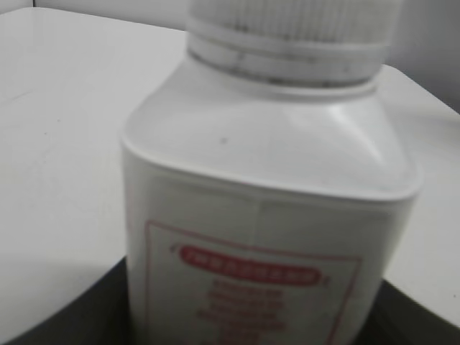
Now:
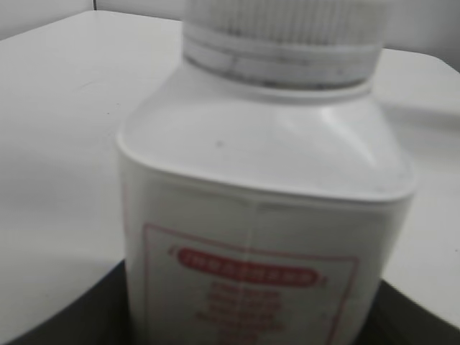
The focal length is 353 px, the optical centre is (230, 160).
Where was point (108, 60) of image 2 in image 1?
[47, 64]
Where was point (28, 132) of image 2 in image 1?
out of view
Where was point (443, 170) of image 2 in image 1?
[429, 193]
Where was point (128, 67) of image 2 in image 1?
[72, 73]
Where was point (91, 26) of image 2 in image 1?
[29, 24]
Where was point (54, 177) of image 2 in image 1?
out of view
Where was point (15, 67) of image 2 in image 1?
out of view
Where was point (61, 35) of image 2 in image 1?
out of view
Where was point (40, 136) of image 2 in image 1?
out of view
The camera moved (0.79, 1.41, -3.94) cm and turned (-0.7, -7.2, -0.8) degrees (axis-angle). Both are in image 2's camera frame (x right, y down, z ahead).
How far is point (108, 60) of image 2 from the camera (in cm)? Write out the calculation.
In image 1: (47, 64)
Lens distortion: small
With the camera's turn undone = (47, 64) rotated by (0.7, 7.2, 0.8) degrees = (101, 63)
Parallax in x = 101 - 108 = -7 px, too small to triangulate
Depth by eye ≈ 39.1 cm
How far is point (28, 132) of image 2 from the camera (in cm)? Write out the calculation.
In image 1: out of view, so can't triangulate
Depth by eye ≈ 24.8 cm
